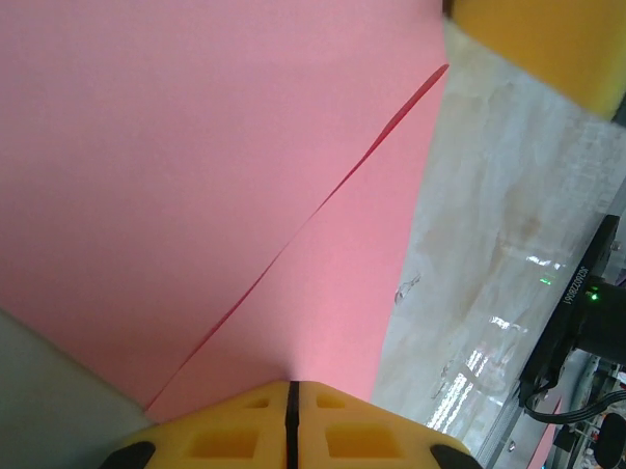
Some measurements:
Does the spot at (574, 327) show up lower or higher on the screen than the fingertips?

higher

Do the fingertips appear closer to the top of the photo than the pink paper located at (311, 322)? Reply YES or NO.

NO

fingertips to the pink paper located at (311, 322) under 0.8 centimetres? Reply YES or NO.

NO

